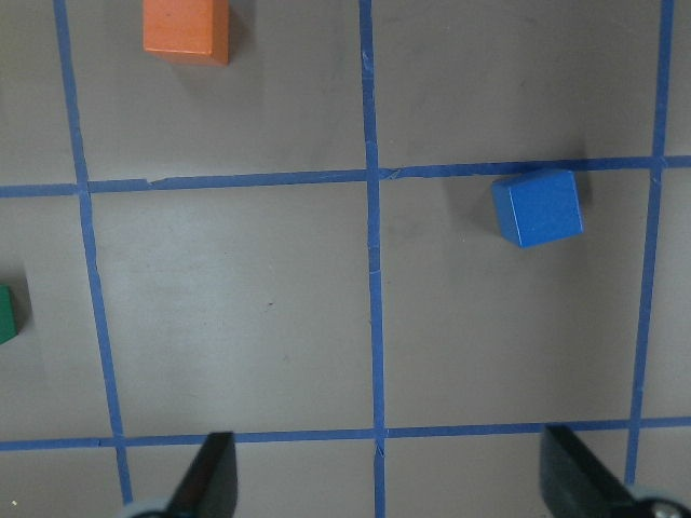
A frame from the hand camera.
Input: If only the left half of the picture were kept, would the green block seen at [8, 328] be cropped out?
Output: no
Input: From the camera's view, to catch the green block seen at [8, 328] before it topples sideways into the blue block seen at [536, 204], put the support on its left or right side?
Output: right
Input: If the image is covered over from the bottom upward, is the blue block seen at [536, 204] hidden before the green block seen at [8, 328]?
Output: no
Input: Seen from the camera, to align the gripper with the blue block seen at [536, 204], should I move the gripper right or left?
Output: right
